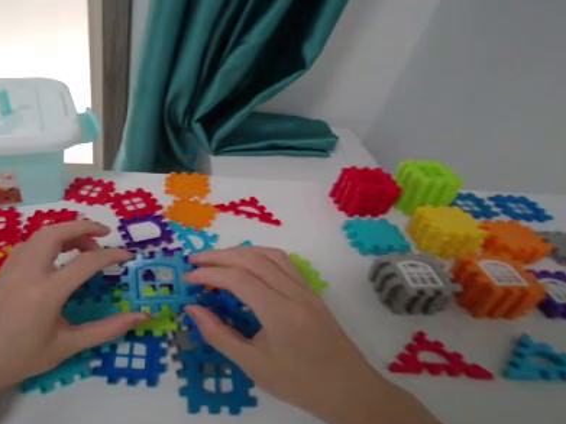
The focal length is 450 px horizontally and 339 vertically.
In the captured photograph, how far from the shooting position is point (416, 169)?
1.873 feet

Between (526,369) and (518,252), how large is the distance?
143mm

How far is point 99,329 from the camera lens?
31.1 cm

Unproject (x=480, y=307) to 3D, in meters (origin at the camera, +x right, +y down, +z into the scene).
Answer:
(0.159, 0.101, 0.487)

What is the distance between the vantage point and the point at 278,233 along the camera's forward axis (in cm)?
51.2

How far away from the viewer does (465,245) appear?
530 mm

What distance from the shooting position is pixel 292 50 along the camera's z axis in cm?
88.0

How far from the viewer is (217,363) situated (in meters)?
0.382

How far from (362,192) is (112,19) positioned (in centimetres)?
73.0

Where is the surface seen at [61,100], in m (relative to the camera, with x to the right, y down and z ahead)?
(-0.234, -0.156, 0.432)

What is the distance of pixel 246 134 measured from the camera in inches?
44.25

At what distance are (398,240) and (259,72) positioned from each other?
57.4 cm

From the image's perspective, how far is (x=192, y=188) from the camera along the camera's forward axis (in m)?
0.538

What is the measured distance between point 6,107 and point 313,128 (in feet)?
2.912

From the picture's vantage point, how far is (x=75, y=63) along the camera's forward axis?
107.3cm

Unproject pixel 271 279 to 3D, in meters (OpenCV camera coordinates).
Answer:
(-0.010, 0.054, 0.308)
